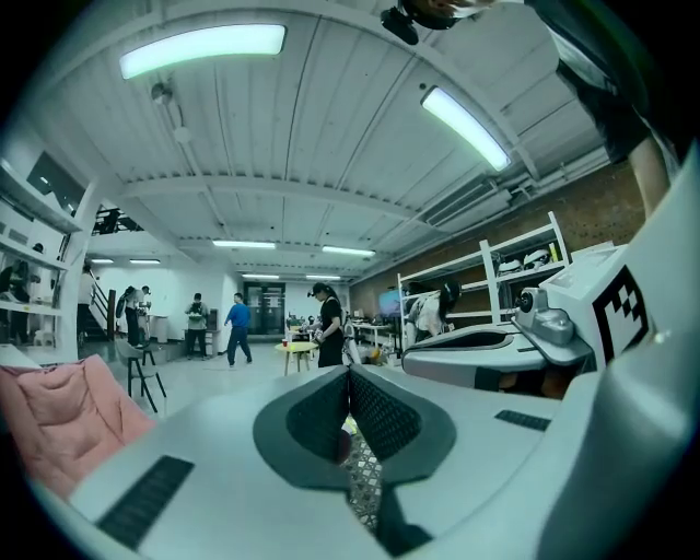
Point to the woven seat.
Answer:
[363, 471]

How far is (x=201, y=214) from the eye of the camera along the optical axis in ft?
7.736

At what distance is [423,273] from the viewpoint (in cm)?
315.3

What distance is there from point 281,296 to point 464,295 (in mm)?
5369

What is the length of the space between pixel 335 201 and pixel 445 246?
2.640 m

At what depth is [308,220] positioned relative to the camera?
3.056m

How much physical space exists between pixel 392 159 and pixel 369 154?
0.299 meters

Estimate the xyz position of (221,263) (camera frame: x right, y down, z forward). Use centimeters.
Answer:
(-384.2, -61.1, 427.9)

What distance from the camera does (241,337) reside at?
3167 mm

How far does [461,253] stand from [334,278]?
377.2cm

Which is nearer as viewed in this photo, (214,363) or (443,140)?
(443,140)

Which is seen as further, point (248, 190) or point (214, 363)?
point (214, 363)

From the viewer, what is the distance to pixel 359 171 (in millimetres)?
1957

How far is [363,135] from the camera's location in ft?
4.696

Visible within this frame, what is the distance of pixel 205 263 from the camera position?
4039 millimetres

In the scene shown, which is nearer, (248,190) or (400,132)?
(400,132)

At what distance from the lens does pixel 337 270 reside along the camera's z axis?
18.020ft

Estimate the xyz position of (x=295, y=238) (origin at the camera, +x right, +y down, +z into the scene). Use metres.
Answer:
(-1.261, -1.059, 3.786)
